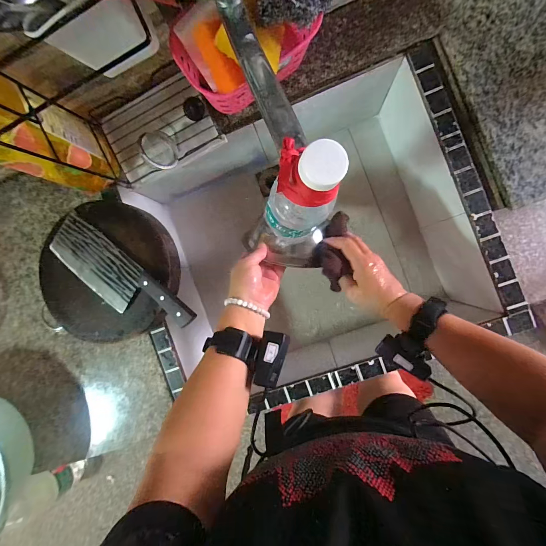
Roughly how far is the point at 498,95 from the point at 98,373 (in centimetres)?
86.7

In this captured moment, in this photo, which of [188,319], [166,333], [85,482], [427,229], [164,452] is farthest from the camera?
[85,482]

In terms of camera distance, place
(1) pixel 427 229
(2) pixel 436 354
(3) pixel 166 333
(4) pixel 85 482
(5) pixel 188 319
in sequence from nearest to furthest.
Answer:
1. (2) pixel 436 354
2. (5) pixel 188 319
3. (3) pixel 166 333
4. (1) pixel 427 229
5. (4) pixel 85 482

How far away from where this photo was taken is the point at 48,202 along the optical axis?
1.900ft

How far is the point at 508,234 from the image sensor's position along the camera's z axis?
115.0 cm

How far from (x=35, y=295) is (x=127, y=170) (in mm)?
324

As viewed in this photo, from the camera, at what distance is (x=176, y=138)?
51.4 cm

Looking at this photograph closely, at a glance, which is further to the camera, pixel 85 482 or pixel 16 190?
pixel 85 482

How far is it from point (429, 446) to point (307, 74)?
0.551 m

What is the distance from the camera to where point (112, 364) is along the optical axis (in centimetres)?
56.1

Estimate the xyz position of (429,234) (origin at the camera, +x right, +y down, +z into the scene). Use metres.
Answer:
(0.348, -0.085, 0.632)

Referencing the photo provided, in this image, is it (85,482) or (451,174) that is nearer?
(451,174)

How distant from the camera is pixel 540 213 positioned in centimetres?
113.9

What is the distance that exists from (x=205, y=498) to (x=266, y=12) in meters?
0.518

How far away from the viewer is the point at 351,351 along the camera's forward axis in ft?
1.833

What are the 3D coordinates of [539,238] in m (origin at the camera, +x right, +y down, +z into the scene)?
(1.074, -0.138, 1.148)

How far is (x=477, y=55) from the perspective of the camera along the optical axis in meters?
0.468

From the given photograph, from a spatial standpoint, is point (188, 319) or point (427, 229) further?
point (427, 229)

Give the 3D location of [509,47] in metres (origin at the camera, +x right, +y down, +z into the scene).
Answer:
(0.385, -0.366, 0.463)

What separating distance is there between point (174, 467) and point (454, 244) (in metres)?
0.584

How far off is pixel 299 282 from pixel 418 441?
47.3 cm

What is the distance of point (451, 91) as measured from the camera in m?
0.496

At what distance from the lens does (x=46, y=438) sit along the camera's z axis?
0.575 meters
